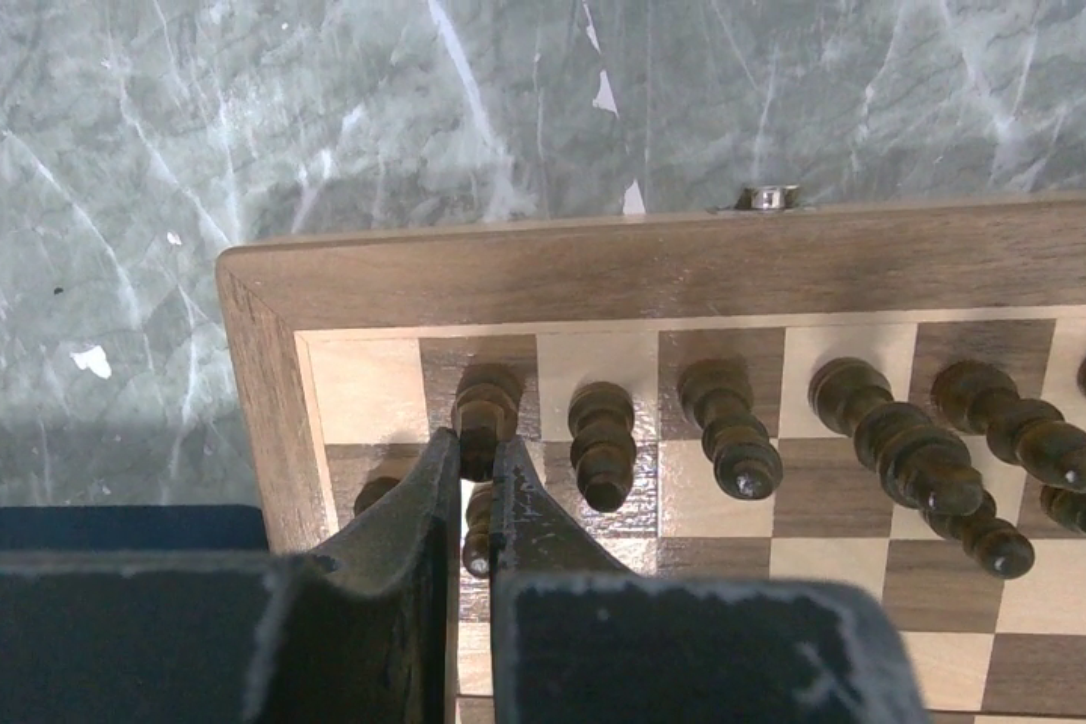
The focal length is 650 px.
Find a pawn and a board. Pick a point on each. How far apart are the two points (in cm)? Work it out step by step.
Pawn: at (715, 395), depth ≈ 15.0 cm
Board: at (911, 287), depth ≈ 15.2 cm
Offset across the image ≈ 5.4 cm
Depth offset = 15.2 − 15.0 = 0.2 cm
Total distance = √(offset across the image² + depth offset²) = √(5.4² + 0.2²) = 5.4 cm
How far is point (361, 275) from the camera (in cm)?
16.6
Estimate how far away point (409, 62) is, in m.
0.172
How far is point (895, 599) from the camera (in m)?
0.179
